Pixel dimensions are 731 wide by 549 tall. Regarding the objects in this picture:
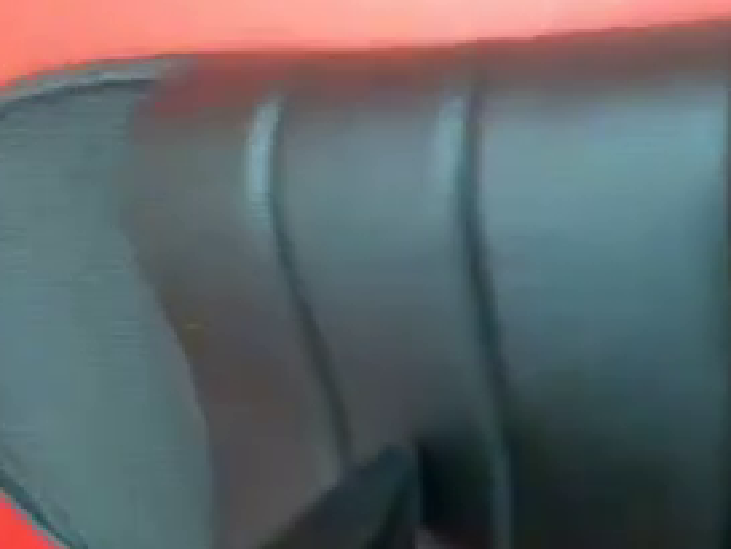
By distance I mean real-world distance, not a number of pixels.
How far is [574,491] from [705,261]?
0.099 ft

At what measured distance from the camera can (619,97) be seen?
0.280ft

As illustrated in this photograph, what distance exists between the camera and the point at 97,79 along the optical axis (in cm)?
13.9

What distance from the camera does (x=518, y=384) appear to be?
3.71 inches

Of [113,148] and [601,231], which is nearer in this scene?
[601,231]

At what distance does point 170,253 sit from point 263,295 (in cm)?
1.5

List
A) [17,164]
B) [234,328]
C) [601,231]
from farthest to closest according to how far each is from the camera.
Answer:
[17,164] → [234,328] → [601,231]

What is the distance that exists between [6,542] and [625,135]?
16.6 cm

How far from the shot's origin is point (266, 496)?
0.125m

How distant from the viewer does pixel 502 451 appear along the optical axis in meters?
0.097

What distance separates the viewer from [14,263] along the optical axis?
0.497 ft

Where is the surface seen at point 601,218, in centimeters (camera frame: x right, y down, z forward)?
(2.4, -0.6, 8.6)

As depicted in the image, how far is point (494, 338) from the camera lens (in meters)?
0.094

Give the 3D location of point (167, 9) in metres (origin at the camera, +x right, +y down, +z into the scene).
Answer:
(-0.034, -0.046, 0.158)

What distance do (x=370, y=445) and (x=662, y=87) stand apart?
5.5cm

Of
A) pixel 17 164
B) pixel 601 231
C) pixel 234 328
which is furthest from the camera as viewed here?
pixel 17 164

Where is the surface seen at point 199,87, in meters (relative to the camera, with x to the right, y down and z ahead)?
(-0.021, -0.024, 0.114)

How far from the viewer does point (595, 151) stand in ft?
0.282

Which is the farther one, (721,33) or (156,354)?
(156,354)

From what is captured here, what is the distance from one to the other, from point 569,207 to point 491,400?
24mm

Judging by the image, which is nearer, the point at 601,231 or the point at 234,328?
the point at 601,231

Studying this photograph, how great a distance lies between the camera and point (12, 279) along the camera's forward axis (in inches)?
5.99

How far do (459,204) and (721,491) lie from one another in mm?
42
